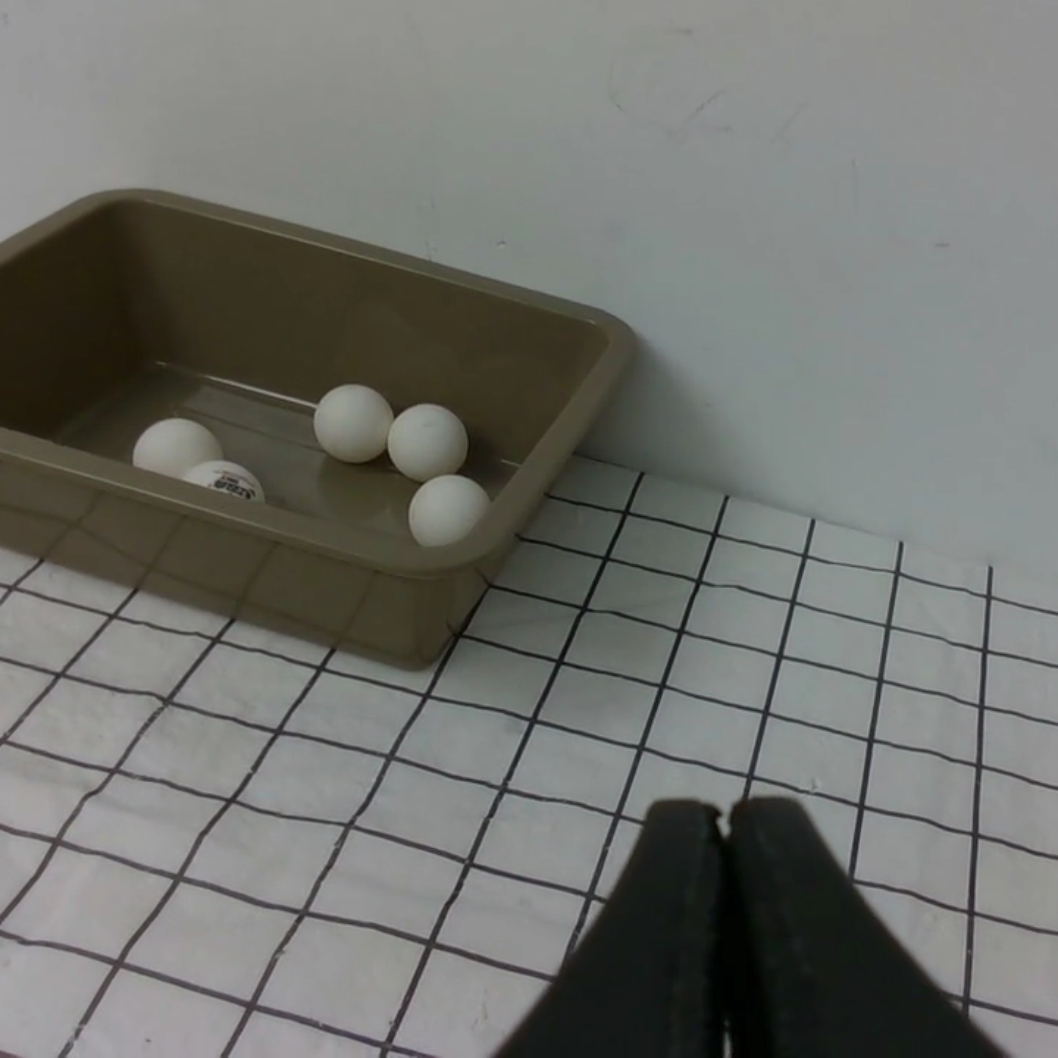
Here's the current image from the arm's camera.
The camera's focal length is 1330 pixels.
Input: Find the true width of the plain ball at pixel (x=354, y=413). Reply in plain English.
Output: The plain ball at pixel (x=354, y=413) is approximately 0.037 m in width.
